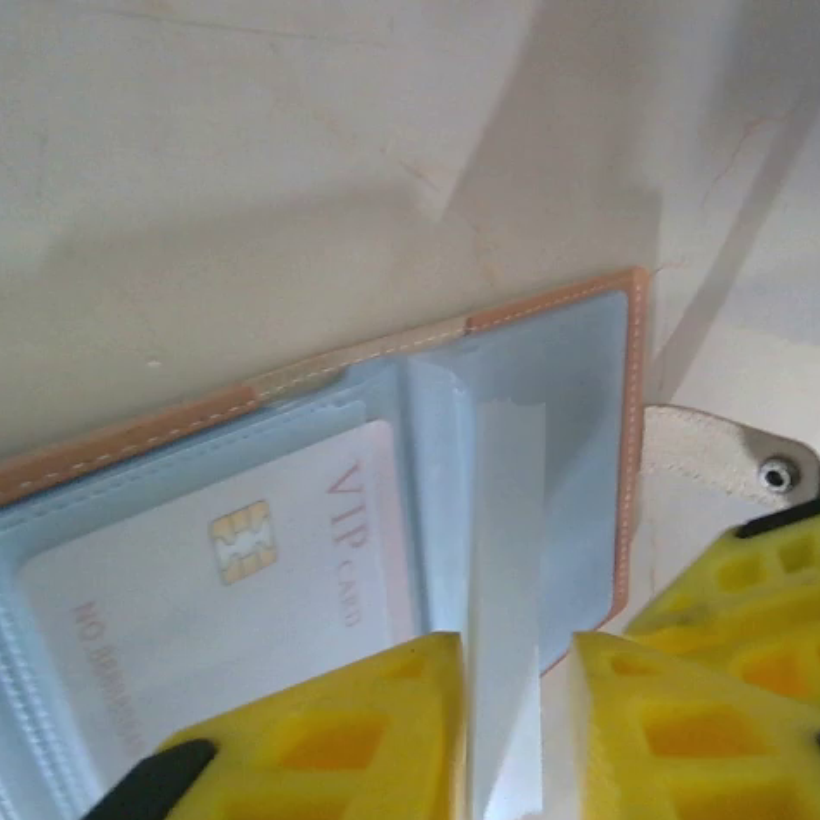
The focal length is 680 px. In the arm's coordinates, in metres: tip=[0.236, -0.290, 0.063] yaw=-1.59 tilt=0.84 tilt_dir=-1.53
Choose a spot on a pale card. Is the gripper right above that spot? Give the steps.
Pale card: pixel (237, 536)
Spot straight below the gripper: (354, 562)
Gap right in the picture: about -0.018 m
Gap up in the picture: about 0.015 m
Picture right, in the arm's axes = (cos(yaw), sin(yaw)) = (cos(-1.59), sin(-1.59)) = (-0.019, -1.000)
Picture up, in the arm's axes = (-sin(yaw), cos(yaw)) = (1.000, -0.019)
Move = gap right * picture right + gap up * picture up = -0.018 * (-0.019, -1.000) + 0.015 * (1.000, -0.019) = (0.015, 0.018) m
New position = tip + move = (0.236, -0.290) + (0.015, 0.018) = (0.251, -0.272) m
Length of the move = sqrt(0.015^2 + 0.018^2) = 0.023 m
Lined up (within 0.02 m)? 0.023 >= 0.02, so no
